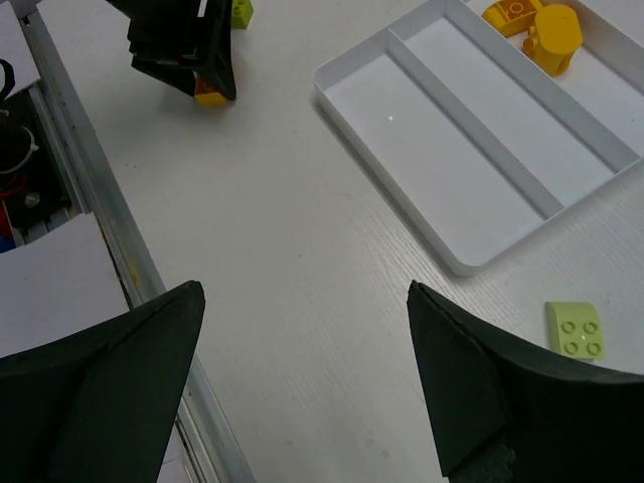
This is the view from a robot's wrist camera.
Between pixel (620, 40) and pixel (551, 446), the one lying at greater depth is pixel (620, 40).
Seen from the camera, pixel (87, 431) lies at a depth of 8 centimetres.
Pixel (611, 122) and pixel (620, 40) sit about 8 centimetres from each other.
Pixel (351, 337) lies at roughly 36 centimetres from the camera.
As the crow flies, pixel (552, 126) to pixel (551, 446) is 41 centimetres.
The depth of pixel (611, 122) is 38 centimetres.
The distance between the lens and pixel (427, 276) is 36 centimetres.
